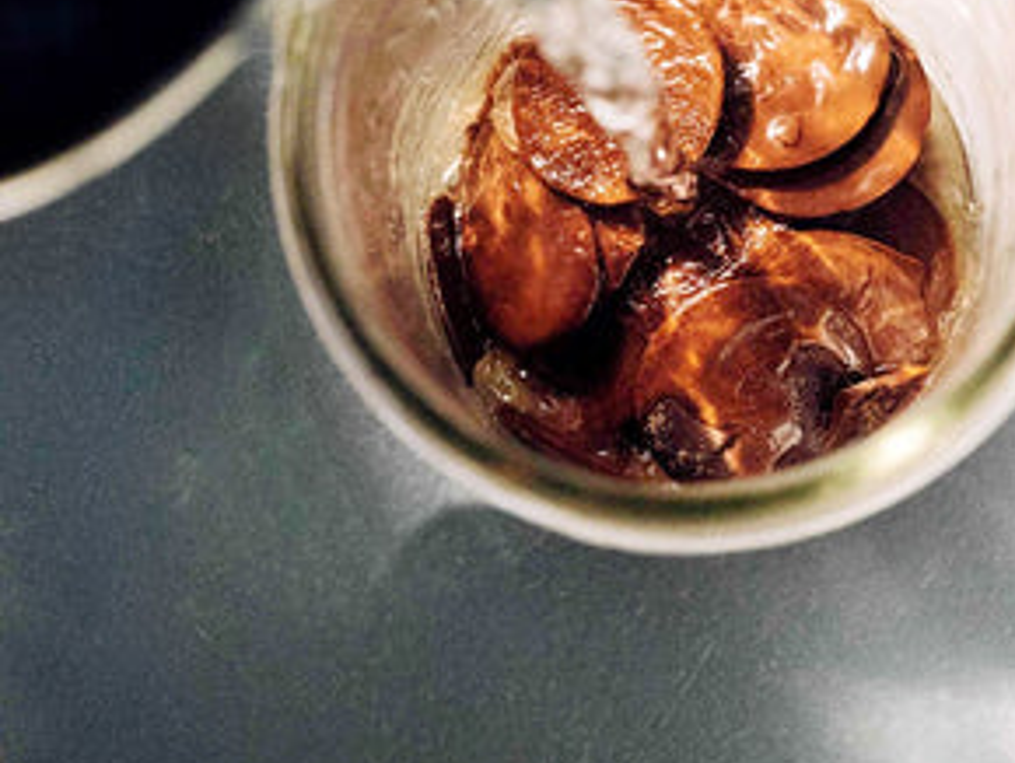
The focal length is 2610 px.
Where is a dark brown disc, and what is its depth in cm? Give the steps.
Pixel: (855, 159)
Edge pixels: (778, 215), (929, 96)
Size in pixels = √((929 - 778)² + (215 - 96)²) = 192 px
Real size ≈ 2.2 cm
Distance from the camera = focal length · real size / size in pixels = 2610 · 2.2 / 192 = 29.9 cm
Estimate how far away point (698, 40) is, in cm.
30.1
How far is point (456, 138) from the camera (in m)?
0.315
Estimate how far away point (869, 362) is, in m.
0.296
